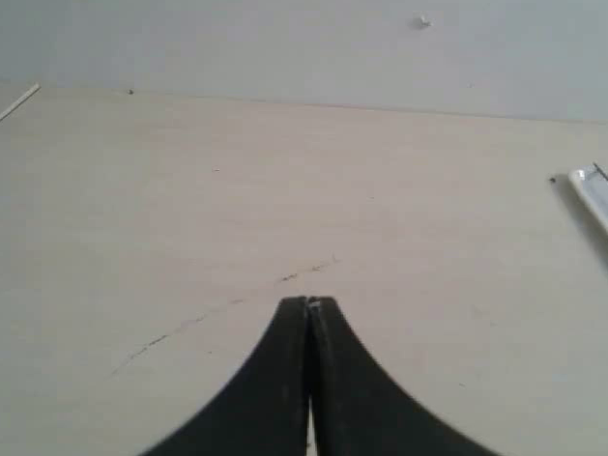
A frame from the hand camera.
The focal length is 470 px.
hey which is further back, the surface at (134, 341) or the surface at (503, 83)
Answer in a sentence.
Of the surface at (134, 341) and the surface at (503, 83), the one sitting further away is the surface at (503, 83).
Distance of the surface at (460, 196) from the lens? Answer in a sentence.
The range from the camera to the surface at (460, 196) is 508 mm.
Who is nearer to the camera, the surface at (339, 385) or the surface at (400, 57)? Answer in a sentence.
Checking the surface at (339, 385) against the surface at (400, 57), the one with less depth is the surface at (339, 385).
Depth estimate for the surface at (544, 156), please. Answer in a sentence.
The camera is separated from the surface at (544, 156) by 596 mm.
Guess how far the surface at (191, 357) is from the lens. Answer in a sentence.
The distance between the lens and the surface at (191, 357) is 328 mm.
